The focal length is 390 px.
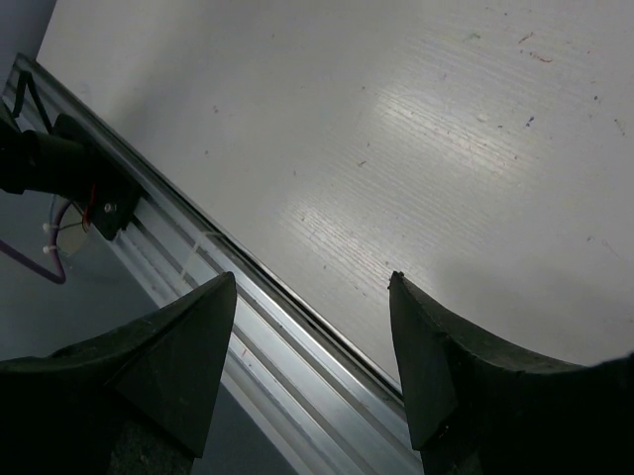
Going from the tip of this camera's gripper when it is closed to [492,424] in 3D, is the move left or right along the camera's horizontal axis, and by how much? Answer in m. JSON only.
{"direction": "right", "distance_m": 0.030}

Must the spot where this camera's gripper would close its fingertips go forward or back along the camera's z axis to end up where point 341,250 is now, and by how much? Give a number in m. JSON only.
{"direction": "forward", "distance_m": 0.134}

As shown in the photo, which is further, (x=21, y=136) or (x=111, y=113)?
(x=111, y=113)

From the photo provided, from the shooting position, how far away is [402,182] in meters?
0.263

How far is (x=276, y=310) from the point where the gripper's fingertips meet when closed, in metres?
0.164

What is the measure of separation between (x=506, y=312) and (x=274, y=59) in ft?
0.865

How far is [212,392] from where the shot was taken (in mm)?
119

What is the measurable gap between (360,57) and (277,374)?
0.810ft

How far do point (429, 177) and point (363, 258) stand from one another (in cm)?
7.1

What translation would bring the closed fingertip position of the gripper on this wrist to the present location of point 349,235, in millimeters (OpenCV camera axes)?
(23, -19, 131)

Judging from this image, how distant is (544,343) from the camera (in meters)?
0.214

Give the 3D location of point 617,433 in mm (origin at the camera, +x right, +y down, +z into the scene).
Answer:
(27, 19, 36)

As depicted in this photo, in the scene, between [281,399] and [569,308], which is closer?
[569,308]

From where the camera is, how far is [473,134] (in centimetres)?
24.2

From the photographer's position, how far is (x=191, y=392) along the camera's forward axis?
10.1cm

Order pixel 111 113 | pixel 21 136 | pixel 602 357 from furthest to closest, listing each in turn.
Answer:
1. pixel 111 113
2. pixel 21 136
3. pixel 602 357

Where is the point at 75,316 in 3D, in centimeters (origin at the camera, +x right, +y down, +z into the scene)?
(-29.1, 9.4, 45.1)

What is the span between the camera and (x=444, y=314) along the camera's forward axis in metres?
0.101

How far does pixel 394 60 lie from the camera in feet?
0.894

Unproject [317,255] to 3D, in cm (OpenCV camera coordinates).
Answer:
(-0.6, 1.5, 29.3)

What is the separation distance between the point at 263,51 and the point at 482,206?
22.8 centimetres

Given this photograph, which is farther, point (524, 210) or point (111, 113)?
point (111, 113)

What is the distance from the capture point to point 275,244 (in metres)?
0.313

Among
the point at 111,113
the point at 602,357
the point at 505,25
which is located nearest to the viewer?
the point at 602,357

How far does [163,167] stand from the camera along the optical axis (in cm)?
39.2

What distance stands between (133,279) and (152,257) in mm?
38
